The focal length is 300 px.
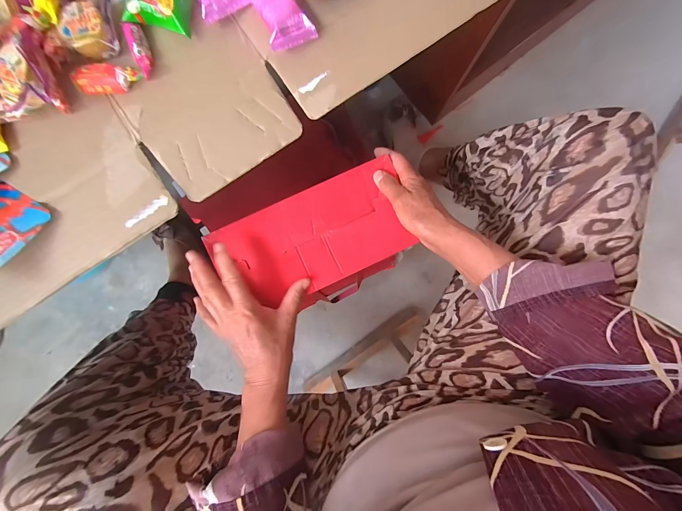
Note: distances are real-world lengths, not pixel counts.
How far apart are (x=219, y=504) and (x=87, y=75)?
0.403 m

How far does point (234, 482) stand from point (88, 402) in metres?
0.209

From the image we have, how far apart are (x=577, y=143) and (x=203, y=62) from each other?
389 millimetres

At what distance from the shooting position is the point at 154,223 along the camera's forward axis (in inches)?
11.21

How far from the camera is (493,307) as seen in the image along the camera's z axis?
31.0 centimetres

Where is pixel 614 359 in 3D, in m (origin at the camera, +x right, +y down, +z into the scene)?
(0.218, 0.083, 0.237)

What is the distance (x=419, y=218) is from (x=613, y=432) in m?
0.243

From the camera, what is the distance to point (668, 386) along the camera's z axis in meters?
0.220

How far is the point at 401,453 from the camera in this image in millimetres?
287

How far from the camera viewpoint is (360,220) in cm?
38.7

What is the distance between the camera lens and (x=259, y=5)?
0.878 ft

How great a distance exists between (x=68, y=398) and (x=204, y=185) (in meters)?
0.292

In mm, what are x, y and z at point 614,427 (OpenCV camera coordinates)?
(215, 135, 234)

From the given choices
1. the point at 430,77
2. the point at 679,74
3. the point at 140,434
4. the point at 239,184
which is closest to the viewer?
the point at 140,434

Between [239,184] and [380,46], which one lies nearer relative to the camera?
[380,46]

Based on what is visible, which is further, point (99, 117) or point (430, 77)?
point (430, 77)

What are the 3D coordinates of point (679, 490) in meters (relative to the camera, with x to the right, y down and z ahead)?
(0.195, 0.136, 0.172)

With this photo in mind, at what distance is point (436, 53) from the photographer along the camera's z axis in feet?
2.334

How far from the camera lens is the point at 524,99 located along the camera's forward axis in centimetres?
97.2

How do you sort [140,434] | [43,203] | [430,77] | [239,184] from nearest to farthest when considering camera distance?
[43,203] < [140,434] < [239,184] < [430,77]

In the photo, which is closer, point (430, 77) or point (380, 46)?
point (380, 46)

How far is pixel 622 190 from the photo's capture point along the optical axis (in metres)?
0.294

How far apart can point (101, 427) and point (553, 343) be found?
0.468 meters
